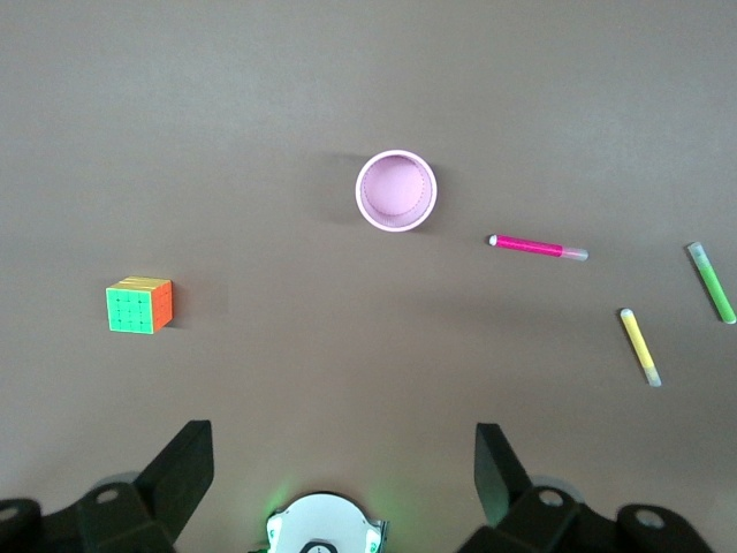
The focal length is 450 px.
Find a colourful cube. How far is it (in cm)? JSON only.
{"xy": [139, 304], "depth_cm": 58.5}
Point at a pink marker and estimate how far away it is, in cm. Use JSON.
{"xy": [538, 247], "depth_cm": 60.4}
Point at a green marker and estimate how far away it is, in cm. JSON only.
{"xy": [711, 281], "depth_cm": 60.7}
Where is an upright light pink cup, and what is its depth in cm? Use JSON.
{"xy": [363, 191], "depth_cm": 53.4}
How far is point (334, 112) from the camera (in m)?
0.569
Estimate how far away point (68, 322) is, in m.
0.657
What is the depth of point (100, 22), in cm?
54.7
